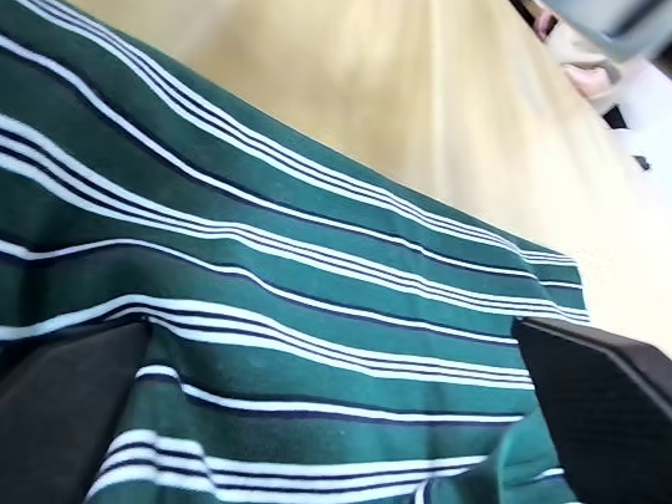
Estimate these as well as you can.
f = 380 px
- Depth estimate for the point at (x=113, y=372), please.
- I'd say 76 millimeters.
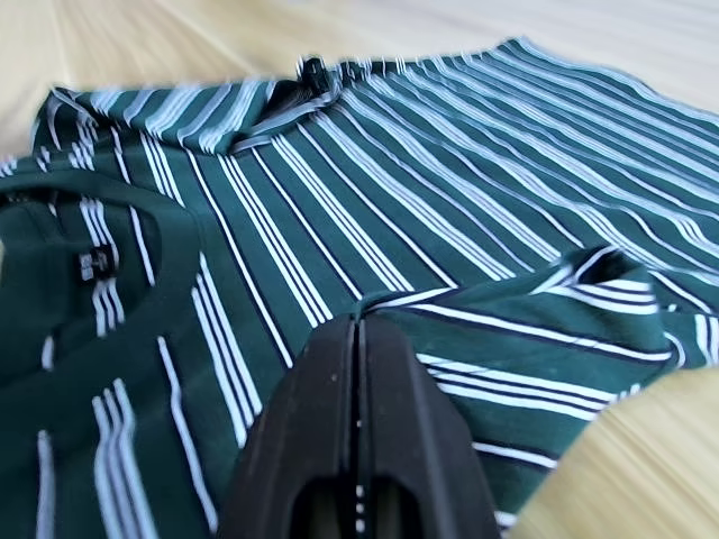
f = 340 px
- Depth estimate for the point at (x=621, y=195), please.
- I'd say 186 millimeters.
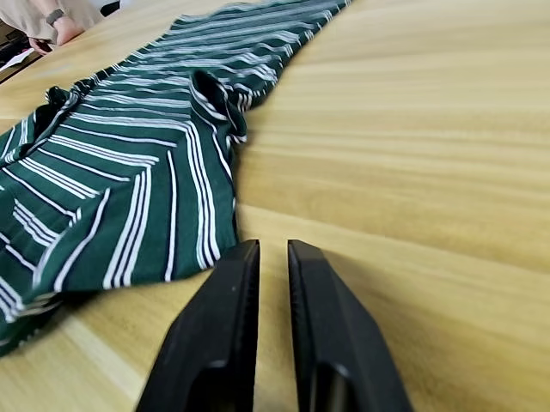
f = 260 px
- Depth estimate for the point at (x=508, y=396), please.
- I'd say 66 millimeters.
